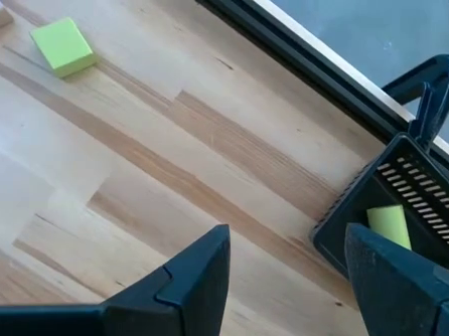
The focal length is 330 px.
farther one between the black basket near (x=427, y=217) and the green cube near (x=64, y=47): The black basket.
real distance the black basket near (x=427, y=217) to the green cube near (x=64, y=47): 13 inches.
